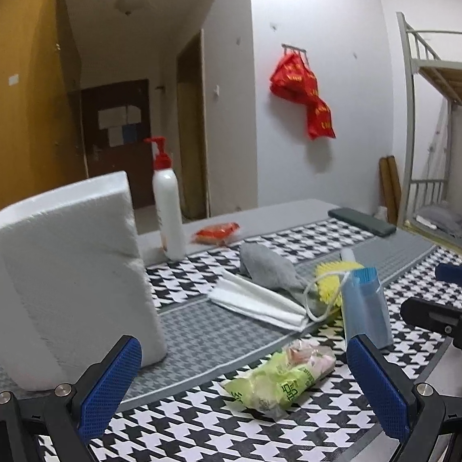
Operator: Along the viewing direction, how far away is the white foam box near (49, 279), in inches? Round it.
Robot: I'd estimate 5 inches.
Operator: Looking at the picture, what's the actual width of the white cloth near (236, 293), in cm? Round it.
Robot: Around 4 centimeters, I'd say.
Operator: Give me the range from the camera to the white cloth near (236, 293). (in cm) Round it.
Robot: Its depth is about 30 centimeters.
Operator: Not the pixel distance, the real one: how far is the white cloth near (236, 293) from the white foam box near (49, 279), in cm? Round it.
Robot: Just about 21 centimeters.
